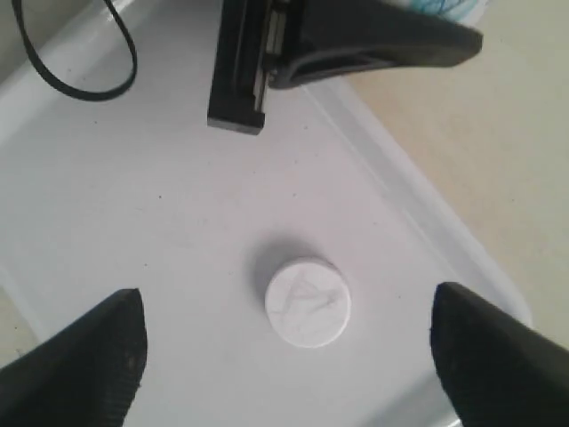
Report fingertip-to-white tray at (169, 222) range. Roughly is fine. 117 mm.
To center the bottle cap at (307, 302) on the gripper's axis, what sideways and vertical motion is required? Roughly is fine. 10 mm to the right, 43 mm down.
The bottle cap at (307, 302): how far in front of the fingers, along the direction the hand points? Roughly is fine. 72 mm.
